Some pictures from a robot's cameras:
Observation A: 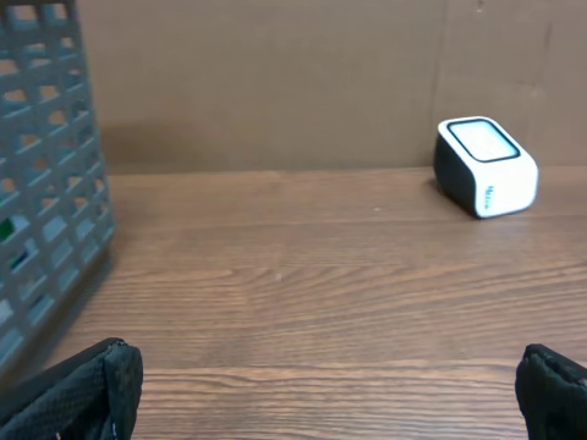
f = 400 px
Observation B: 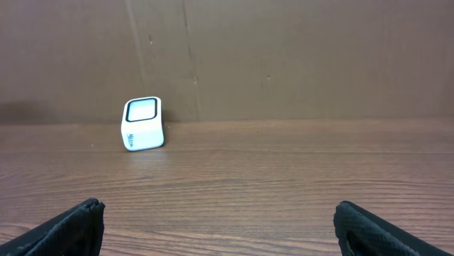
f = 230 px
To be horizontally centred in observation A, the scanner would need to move left.
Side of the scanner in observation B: left.
